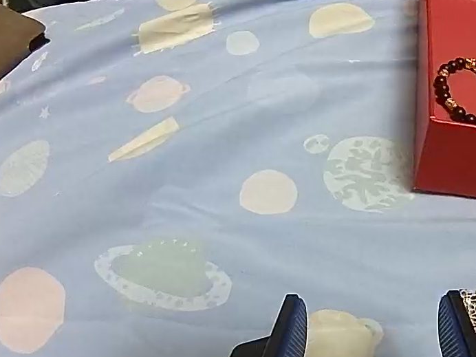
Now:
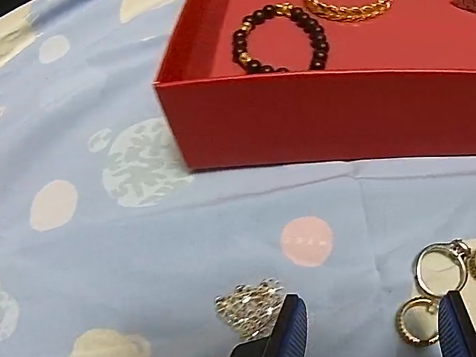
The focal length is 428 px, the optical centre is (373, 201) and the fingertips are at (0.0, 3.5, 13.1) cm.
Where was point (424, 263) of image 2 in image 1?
out of view
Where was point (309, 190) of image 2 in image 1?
out of view
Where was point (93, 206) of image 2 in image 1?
[316, 202]
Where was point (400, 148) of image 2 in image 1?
out of view
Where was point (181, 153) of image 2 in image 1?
[410, 174]
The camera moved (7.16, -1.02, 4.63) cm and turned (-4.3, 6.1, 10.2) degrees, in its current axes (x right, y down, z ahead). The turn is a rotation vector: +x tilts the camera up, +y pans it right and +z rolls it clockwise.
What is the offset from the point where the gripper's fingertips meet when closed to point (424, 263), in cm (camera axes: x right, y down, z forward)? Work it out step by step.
Same point in image 1: out of view, so can't triangulate
Depth by eye ≈ 15.3 cm
Right of the camera = (x - centre x) · depth / focal length = (424 - 373) · 15.3 / 428 = 1.8 cm
Down from the camera = (y - centre y) · depth / focal length = (263 - 201) · 15.3 / 428 = 2.2 cm
Offset = (right, down, depth) - fingertips = (1.8, 2.2, 15.3) - (0.0, 3.5, 13.1) = (1.8, -1.3, 2.2) cm
Between the fingers? no
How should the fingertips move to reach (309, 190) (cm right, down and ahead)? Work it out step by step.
Same point in image 1: out of view, so can't triangulate
Depth by eye ≈ 16.7 cm
Right of the camera = (x - centre x) · depth / focal length = (309 - 373) · 16.7 / 428 = -2.5 cm
Down from the camera = (y - centre y) · depth / focal length = (190 - 201) · 16.7 / 428 = -0.4 cm
Offset = (right, down, depth) - fingertips = (-2.5, -0.4, 16.7) - (0.0, 3.5, 13.1) = (-2.5, -3.9, 3.6) cm
Between the fingers? no
